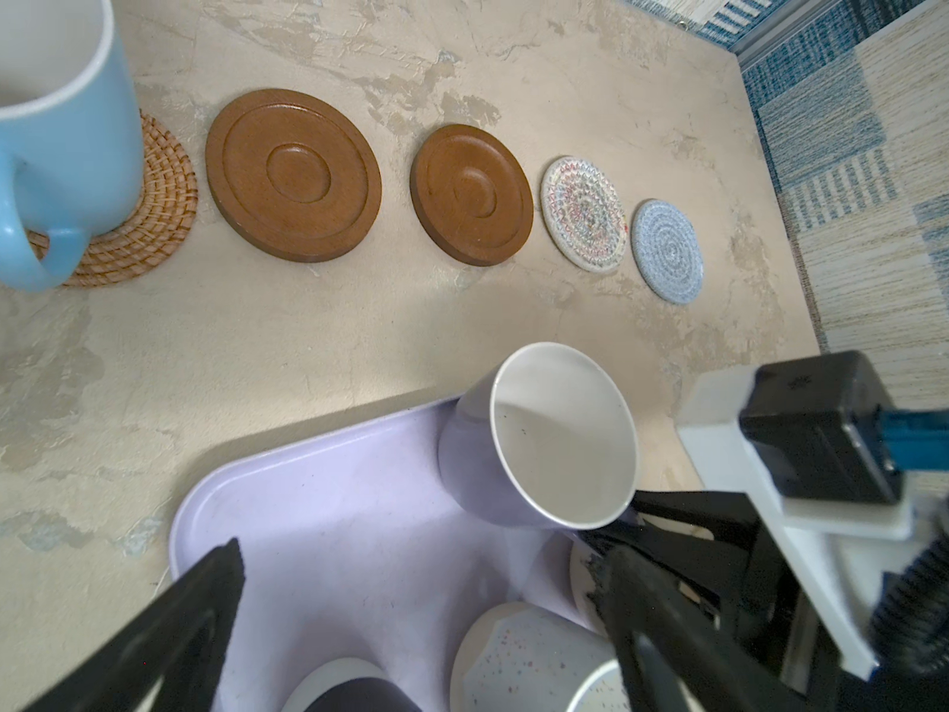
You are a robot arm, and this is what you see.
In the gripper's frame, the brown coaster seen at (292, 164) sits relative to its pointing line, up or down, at 6.9 centimeters up.
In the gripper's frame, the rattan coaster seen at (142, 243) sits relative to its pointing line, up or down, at 3.6 centimeters up.
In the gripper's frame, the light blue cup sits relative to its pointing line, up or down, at 7.4 centimeters up.
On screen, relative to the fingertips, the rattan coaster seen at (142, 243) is higher.
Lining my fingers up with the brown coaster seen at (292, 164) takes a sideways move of 8.1 centimeters to the left.
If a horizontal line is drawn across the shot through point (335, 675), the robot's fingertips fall above it.
